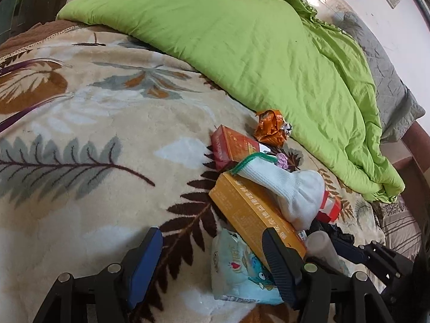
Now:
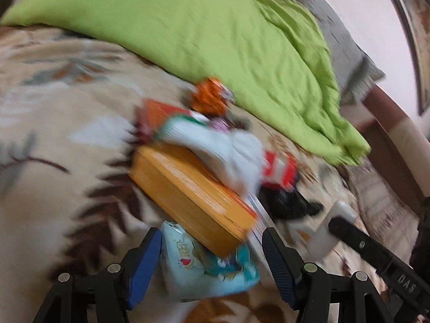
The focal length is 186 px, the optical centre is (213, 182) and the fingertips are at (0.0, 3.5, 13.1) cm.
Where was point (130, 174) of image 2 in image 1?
[210, 194]
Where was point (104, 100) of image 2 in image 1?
[183, 120]
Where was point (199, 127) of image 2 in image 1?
[271, 166]
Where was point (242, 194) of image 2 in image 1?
[298, 229]
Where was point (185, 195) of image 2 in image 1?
[261, 221]
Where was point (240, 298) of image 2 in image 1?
[281, 314]
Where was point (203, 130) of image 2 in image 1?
[274, 170]
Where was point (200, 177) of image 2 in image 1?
[271, 207]
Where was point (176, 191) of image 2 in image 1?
[253, 214]
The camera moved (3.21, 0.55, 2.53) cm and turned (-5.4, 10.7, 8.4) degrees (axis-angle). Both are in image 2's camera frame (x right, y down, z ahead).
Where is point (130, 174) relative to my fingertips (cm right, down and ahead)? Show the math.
In image 1: (210, 194)
Lens distortion: too large to triangulate
Depth by eye ≈ 14.2 cm
Right of the camera ≈ -6.8 cm
Down from the camera ≈ -0.7 cm
From the fingertips = (right, down, depth) - fingertips = (-6.8, -0.7, 14.2) - (0.0, 3.5, 13.1) = (-6.8, -4.2, 1.1) cm
Between the fingers? no
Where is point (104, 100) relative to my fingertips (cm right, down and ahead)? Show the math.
In image 1: (183, 120)
Lens distortion: too large to triangulate
Depth by eye ≈ 14.9 cm
Right of the camera ≈ -10.8 cm
Down from the camera ≈ -8.1 cm
From the fingertips = (right, down, depth) - fingertips = (-10.8, -8.1, 14.9) - (0.0, 3.5, 13.1) = (-10.8, -11.6, 1.8) cm
Between the fingers? no
